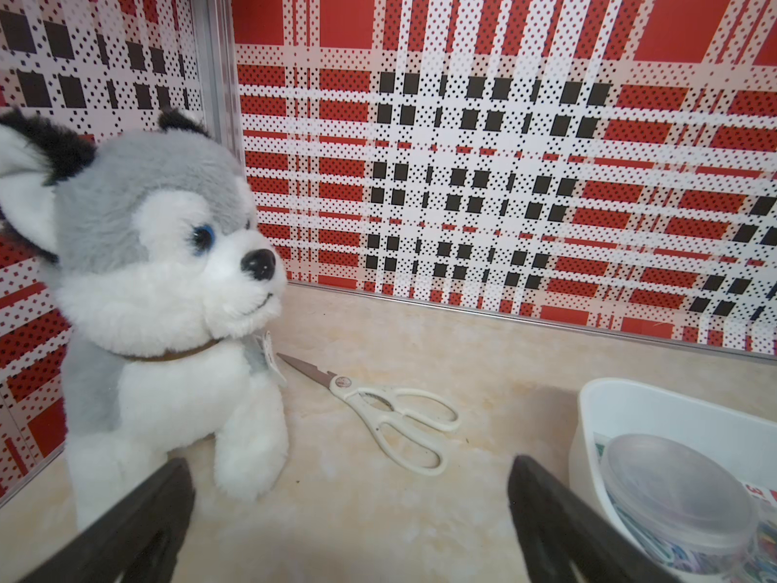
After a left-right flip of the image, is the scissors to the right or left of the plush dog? Left
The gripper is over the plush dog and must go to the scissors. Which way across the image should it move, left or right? Right
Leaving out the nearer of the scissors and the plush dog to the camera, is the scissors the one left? Yes
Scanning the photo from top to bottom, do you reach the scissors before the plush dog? No
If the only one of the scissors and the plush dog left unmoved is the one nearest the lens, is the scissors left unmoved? No
